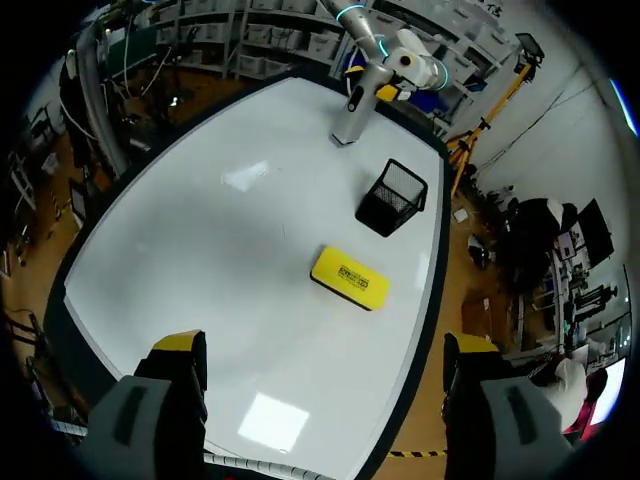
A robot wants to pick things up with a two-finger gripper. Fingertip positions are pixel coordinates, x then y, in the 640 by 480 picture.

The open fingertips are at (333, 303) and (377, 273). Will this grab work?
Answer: Yes

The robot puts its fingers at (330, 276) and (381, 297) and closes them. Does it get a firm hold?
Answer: No

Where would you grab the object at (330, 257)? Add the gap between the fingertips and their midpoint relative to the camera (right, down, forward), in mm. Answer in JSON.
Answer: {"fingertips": [[331, 307], [362, 260]], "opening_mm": 89, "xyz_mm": [33, 55, 301]}

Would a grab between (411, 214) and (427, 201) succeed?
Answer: No

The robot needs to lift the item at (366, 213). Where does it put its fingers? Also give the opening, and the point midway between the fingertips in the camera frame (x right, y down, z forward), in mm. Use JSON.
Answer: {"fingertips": [[370, 182], [414, 217]], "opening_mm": 90, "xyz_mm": [108, -72, 320]}

